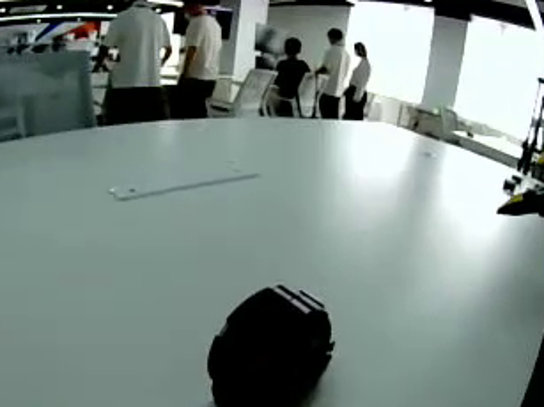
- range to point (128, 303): 33 cm
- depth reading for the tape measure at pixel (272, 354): 21 cm
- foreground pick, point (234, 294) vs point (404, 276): point (234, 294)
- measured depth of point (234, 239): 47 cm
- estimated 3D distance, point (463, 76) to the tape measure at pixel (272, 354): 643 cm
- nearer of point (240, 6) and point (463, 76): point (463, 76)
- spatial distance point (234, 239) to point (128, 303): 17 cm
